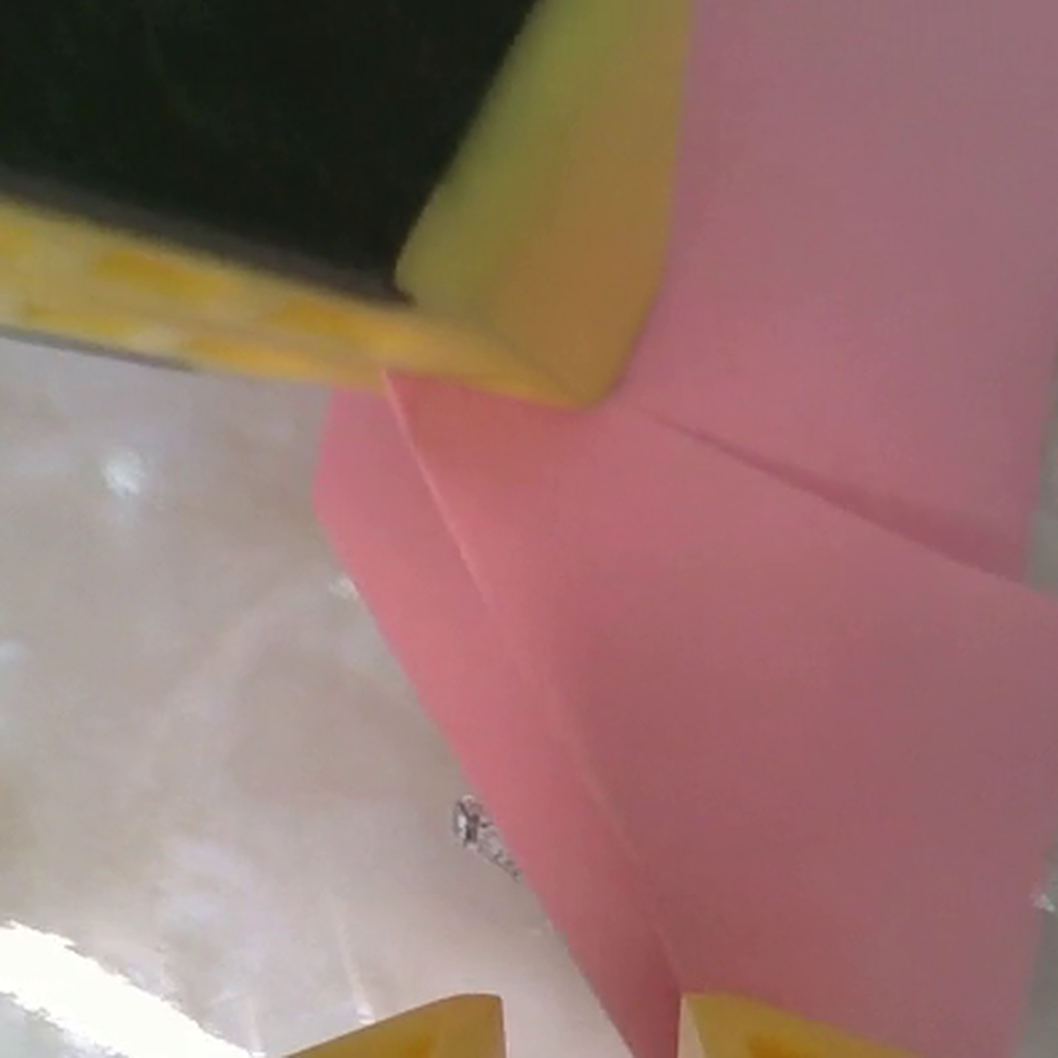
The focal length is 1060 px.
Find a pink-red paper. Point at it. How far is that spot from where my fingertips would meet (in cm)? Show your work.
Where the fingertips would meet: at (597, 1043), depth ~ 9.3 cm
Pink-red paper: at (716, 633), depth ~ 14.6 cm
Ahead = object depth - fingertip depth = 14.6 - 9.3 = 5.3 cm
Right of the fingertips ~ 1.7 cm
Down from the fingertips ~ -3.7 cm
Distance = sqrt(ahead**2 + right**2 + down**2) = sqrt(5.3**2 + 1.7**2 + (-3.7)**2) = 6.7 cm
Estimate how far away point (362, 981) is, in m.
0.149
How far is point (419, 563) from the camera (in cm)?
15.1
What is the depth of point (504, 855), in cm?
14.8
